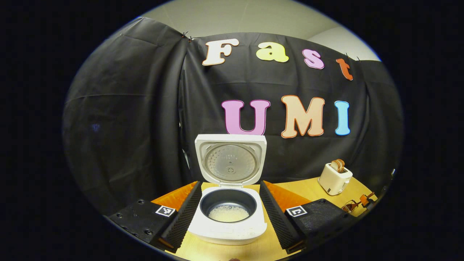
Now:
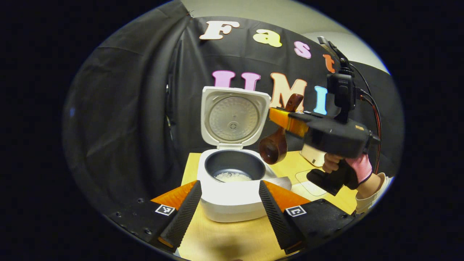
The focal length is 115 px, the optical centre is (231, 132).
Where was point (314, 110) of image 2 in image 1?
[336, 130]
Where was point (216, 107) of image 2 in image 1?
[211, 155]
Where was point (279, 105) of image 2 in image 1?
[294, 133]
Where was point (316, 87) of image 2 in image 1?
[336, 103]
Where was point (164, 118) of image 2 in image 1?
[179, 152]
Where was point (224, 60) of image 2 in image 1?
[230, 88]
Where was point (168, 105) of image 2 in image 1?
[182, 138]
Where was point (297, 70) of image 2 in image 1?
[312, 86]
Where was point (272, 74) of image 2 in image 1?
[282, 98]
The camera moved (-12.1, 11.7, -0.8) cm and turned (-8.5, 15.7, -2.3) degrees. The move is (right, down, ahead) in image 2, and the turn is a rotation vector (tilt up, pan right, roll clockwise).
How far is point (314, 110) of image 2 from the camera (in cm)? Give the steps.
Match in image 1: (336, 130)
Lens distortion: too large to triangulate
Depth by eye ~ 73.9 cm
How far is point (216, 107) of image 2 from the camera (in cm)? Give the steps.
Match in image 1: (211, 155)
Lens distortion: small
Without the rotation = (211, 155) rotated by (8.5, -15.7, 2.3) degrees = (176, 137)
Parallax in x = 176 - 216 = -40 px
Pixels from centre = 176 - 231 = -55 px
Depth = (focal length * move right - pixels from centre * move ahead) / parallax = (115 * (-12.1) - (-55) * (-0.8)) / (-40) = (-1391.5 - 44) / (-40) = -1435.5 / (-40) = 35.9 cm
